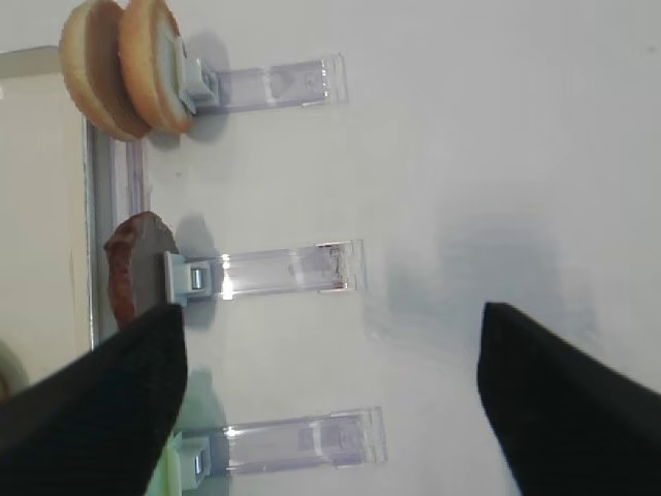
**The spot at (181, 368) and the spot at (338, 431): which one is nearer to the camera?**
spot at (181, 368)

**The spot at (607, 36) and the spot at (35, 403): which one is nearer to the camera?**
spot at (35, 403)

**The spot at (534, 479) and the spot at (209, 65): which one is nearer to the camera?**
spot at (534, 479)

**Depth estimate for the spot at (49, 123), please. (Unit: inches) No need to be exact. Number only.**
16

